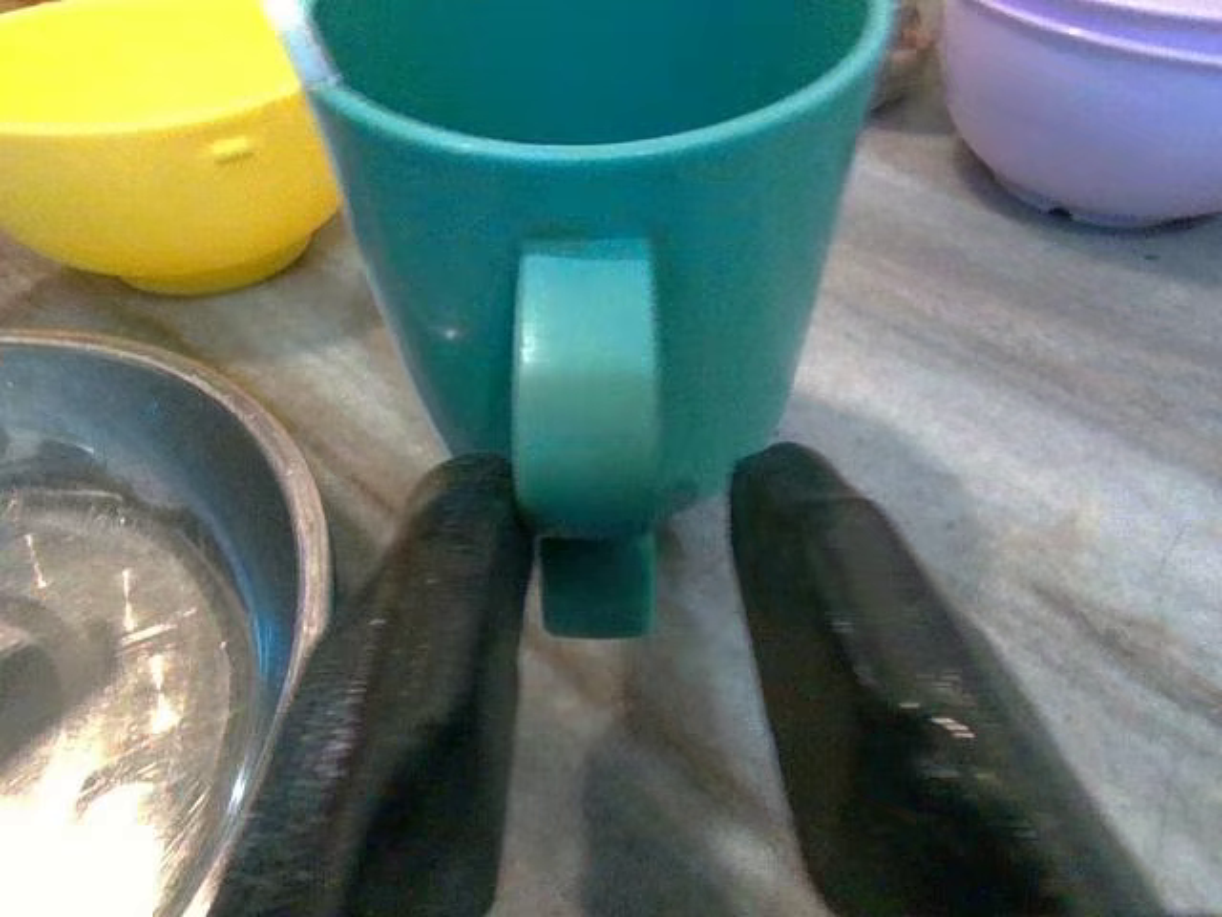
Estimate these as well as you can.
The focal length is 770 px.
Distance from the teal mug seen at (x=592, y=186) to the handle seen at (x=587, y=402) in centimetres?
2.5 cm
Find the depth of the teal mug seen at (x=592, y=186). I need it in centimetres.
8.6 cm
The handle seen at (x=587, y=402) — how wide is it in reality in centimetres?
1.6 cm
